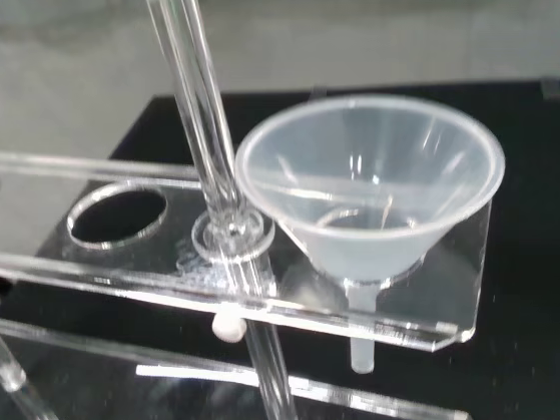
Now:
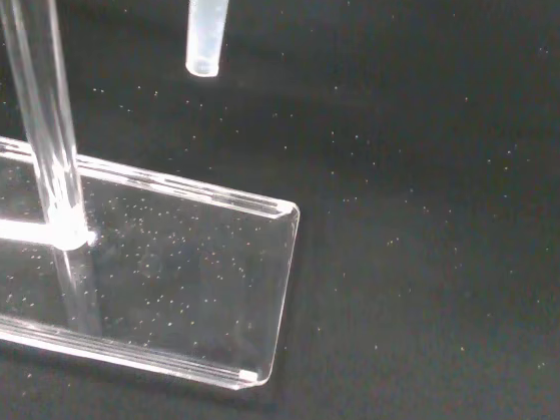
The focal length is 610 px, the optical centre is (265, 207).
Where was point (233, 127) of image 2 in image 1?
hidden
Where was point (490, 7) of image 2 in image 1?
out of view
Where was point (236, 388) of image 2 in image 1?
out of view
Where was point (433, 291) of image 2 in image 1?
out of view
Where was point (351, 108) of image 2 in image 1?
[516, 315]
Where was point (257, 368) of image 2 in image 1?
out of view
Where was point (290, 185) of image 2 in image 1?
[464, 396]
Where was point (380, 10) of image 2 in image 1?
[539, 212]
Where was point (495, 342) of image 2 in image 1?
out of view
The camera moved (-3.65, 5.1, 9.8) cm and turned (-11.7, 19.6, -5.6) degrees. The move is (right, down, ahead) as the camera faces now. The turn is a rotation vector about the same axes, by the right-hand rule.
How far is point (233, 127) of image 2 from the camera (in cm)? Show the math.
In image 1: hidden, so can't triangulate
Depth ≈ 34.5 cm
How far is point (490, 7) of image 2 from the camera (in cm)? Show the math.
In image 1: out of view, so can't triangulate
Depth ≈ 46.6 cm
